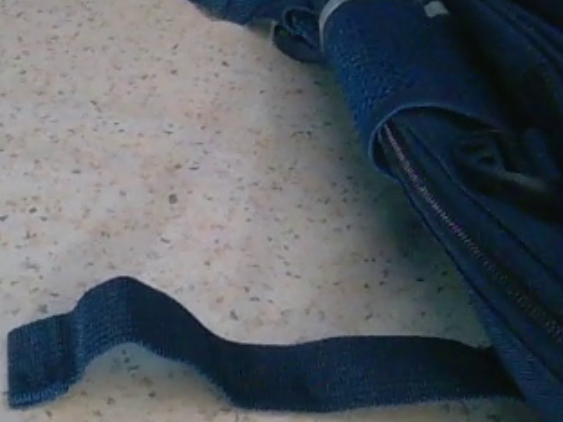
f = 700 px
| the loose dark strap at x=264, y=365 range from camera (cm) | 20.8 |
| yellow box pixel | no yellow box visible |
